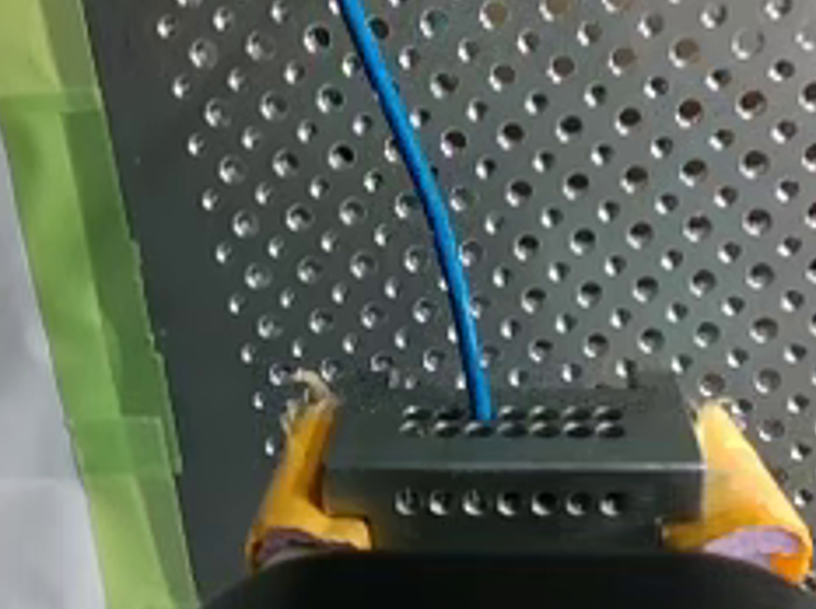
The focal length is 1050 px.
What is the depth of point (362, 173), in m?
0.365
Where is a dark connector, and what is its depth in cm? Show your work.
Position in the image: (520, 442)
Opposite edges: (327, 465), (698, 465)
Size in the image = 698 - 327 = 371 px
Physical size ~ 4.2 cm
Distance = focal length * physical size / size in the image = 1050 * 4.2 / 371 = 11.9 cm
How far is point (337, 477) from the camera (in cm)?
11.9
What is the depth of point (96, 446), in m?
0.416
